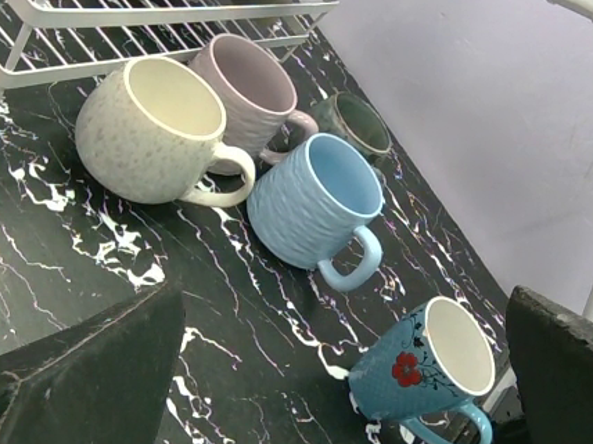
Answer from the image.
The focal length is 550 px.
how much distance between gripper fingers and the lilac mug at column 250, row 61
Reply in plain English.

The lilac mug at column 250, row 61 is located 0.404 m from the end effector's fingertips.

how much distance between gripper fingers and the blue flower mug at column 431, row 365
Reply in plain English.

The blue flower mug at column 431, row 365 is located 0.263 m from the end effector's fingertips.

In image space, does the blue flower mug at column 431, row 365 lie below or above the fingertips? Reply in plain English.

In the picture, the blue flower mug at column 431, row 365 is below the fingertips.

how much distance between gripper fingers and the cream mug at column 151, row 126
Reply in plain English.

The cream mug at column 151, row 126 is located 0.253 m from the end effector's fingertips.

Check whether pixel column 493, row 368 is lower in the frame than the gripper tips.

Yes.

